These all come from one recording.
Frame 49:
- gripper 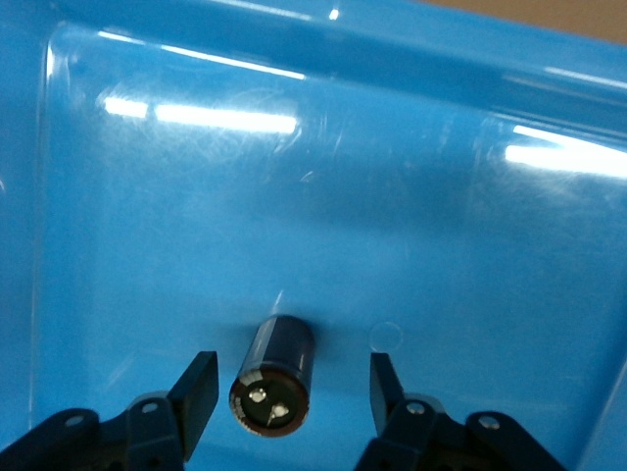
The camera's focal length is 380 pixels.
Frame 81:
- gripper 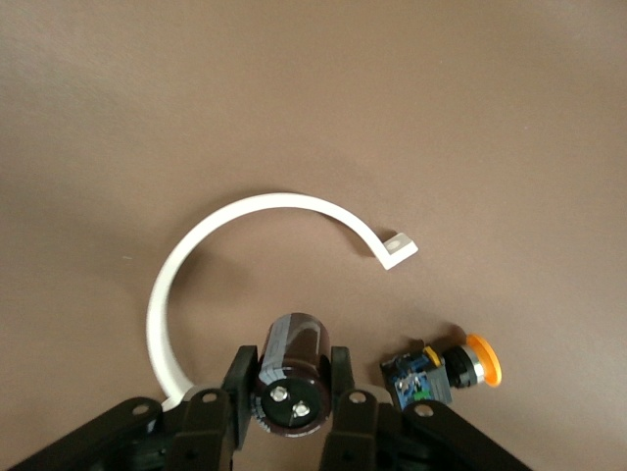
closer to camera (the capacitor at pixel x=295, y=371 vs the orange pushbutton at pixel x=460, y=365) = The capacitor
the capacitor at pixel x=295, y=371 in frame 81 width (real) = 1 inch
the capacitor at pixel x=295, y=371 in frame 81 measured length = 2 inches
